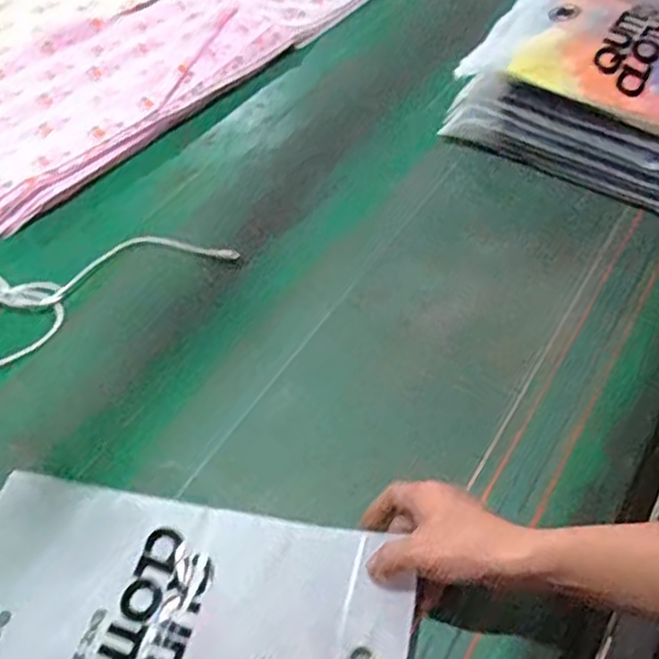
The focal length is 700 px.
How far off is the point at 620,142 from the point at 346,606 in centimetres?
54.8

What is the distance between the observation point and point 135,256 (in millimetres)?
816

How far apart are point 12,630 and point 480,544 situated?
14.48 inches

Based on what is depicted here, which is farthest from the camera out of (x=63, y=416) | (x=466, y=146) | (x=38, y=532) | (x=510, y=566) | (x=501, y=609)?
(x=466, y=146)

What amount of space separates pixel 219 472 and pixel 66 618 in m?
0.157

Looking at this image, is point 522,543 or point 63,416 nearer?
point 522,543

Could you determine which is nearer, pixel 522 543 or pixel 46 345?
pixel 522 543

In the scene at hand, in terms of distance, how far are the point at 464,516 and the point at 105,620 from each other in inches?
11.56

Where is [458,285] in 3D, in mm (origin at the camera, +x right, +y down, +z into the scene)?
(142, -47, 739)

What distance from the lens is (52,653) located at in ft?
1.852

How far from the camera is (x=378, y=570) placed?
0.523 m

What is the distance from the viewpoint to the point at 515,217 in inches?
31.42

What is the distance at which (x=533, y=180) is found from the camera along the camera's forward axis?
2.701 ft

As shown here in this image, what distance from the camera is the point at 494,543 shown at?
0.474 meters

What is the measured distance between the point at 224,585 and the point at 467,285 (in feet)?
1.249

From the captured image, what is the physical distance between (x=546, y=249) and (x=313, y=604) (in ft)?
1.484

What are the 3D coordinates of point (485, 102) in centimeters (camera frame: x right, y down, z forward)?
(18.7, -26.8, 80.4)

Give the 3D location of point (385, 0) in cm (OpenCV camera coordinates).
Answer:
(9.7, -53.0, 111.9)

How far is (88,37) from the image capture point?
41.77 inches

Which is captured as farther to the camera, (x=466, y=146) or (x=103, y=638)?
(x=466, y=146)

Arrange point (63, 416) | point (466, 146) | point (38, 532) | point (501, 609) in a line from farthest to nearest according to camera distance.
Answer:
point (466, 146), point (63, 416), point (38, 532), point (501, 609)

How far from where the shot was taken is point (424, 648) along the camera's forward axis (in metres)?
0.524

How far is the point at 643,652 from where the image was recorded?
49.7cm
